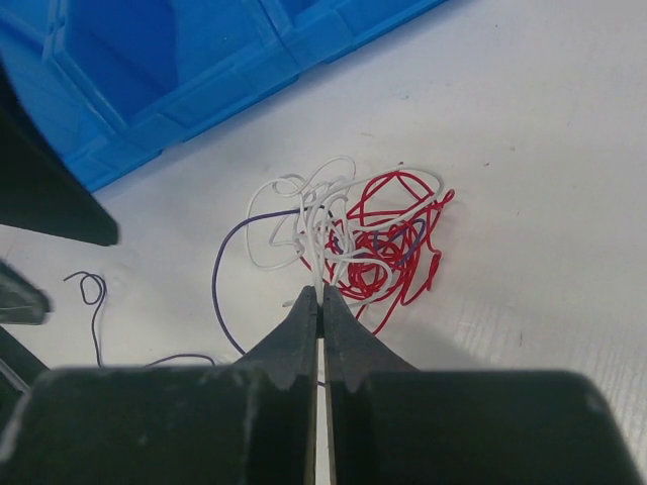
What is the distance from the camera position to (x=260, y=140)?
322 mm

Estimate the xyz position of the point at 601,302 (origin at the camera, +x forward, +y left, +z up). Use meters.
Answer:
(0.189, -0.134, -0.027)

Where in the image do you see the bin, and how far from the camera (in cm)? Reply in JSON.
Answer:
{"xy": [233, 76], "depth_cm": 28.4}

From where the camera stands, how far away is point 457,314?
0.711ft

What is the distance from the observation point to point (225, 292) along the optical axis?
11.49 inches

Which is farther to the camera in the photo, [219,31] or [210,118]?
[219,31]

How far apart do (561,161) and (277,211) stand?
184 mm

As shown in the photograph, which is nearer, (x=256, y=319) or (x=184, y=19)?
(x=256, y=319)

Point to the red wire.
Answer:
(404,187)

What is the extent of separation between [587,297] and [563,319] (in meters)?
0.016

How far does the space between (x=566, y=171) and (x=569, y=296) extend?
6.9cm

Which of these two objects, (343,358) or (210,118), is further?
(210,118)

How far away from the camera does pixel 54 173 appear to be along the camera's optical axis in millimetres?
197

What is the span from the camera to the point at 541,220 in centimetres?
21.2

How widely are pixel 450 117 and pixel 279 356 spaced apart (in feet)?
0.724

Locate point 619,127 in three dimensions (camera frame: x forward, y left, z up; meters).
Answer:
(0.208, -0.157, 0.064)

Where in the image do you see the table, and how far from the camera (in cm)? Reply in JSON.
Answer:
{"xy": [546, 152], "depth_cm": 22.1}

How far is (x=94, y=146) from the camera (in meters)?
0.326

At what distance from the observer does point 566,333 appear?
19.2cm

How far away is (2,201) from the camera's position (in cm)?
20.0
